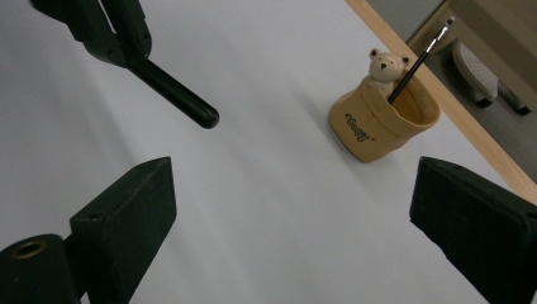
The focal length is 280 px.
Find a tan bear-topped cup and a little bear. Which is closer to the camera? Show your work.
Tan bear-topped cup: at (375, 126), depth ≈ 26.0 cm
Little bear: at (388, 63), depth ≈ 23.2 cm
Comparison: 23.2 < 26.0
Answer: little bear
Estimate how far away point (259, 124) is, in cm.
28.4
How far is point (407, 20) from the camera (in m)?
1.344
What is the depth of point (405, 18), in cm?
134.2
